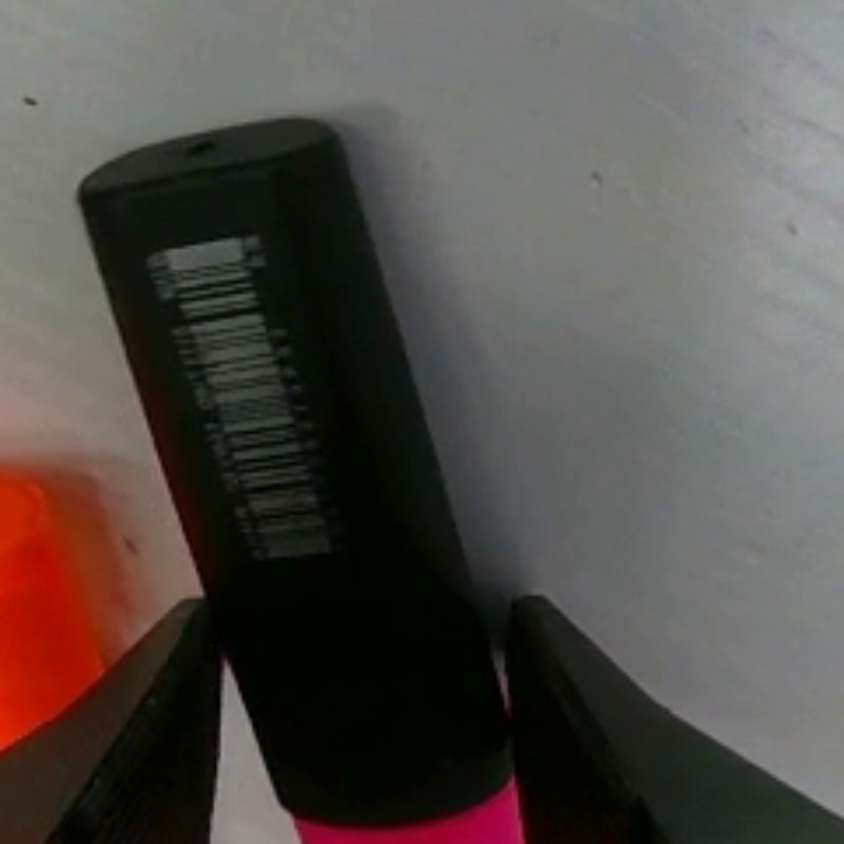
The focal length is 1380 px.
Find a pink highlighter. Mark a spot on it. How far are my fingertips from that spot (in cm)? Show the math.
Where the fingertips would meet: pixel (365, 601), depth ≈ 14.9 cm
Pink highlighter: pixel (229, 236), depth ≈ 11.4 cm
Forward = object depth - fingertip depth = 11.4 - 14.9 = -3.5 cm
Right of the fingertips ≈ -1.1 cm
Down from the fingertips ≈ -3.4 cm
Total distance = √(forward² + right² + down²) = √((-3.5)² + (-1.1)² + (-3.4)²) = 5.0 cm
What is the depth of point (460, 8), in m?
0.114
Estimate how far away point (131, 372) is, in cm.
13.7
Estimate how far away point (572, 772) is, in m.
0.106
